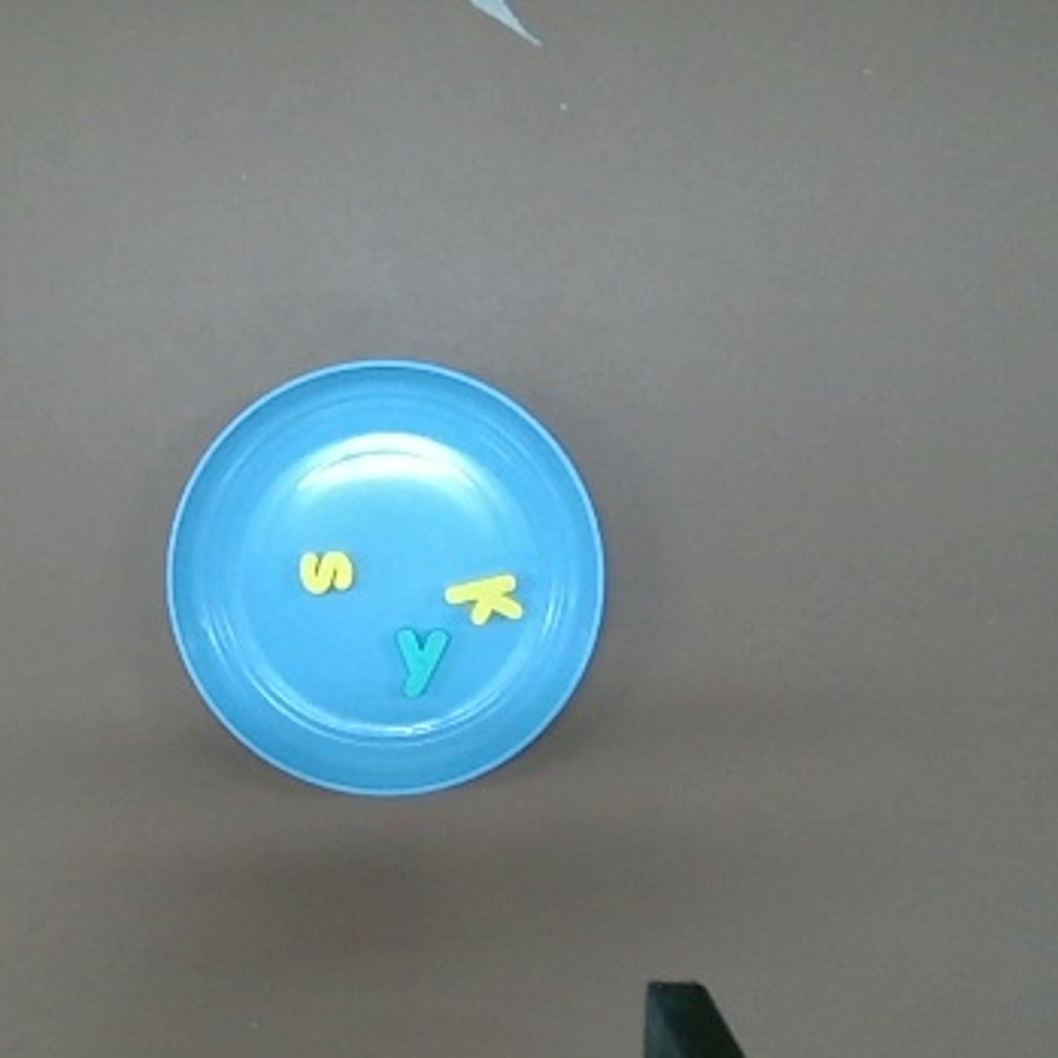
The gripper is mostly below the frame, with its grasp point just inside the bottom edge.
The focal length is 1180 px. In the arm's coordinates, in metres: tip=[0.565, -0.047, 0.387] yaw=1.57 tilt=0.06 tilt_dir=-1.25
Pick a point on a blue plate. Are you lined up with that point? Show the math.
Blue plate: at (383, 574)
Where the gripper would land: (400, 609)
Offset right in the picture ≈ -0.008 m
Offset up in the picture ≈ 0.016 m
Picture right, in the arm's axes = (cos(yaw), sin(yaw)) = (cos(1.57), sin(1.57)) = (0.001, 1.000)
Picture up, in the arm's axes = (-sin(yaw), cos(yaw)) = (-1.000, 0.001)
Move = offset right · picture right + offset up · picture up = -0.008 · (0.001, 1.000) + 0.016 · (-1.000, 0.001) = (-0.016, -0.008) m
Goal = tip + move = (0.565, -0.047) + (-0.016, -0.008) = (0.549, -0.055) m
Distance to move = √((-0.016)² + (-0.008)²) = 0.018 m
Lined up (within 0.02 m)? 0.018 < 0.02, so yes
